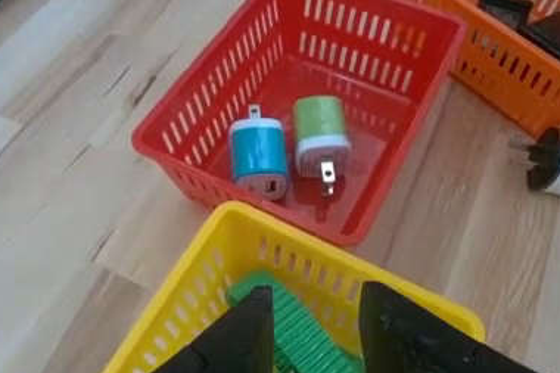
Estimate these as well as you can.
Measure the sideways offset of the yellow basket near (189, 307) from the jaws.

0.047 meters left

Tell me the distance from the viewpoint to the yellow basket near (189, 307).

Roughly 0.197 meters

